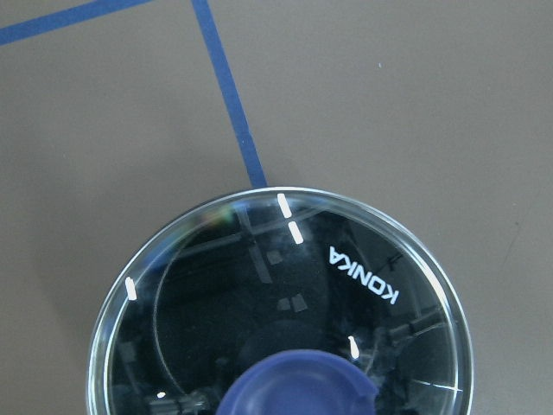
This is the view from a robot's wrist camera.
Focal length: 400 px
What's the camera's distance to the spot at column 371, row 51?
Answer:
27.1 centimetres
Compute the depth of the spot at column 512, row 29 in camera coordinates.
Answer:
28.0 centimetres
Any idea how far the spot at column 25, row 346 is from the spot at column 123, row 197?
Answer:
11.3 centimetres
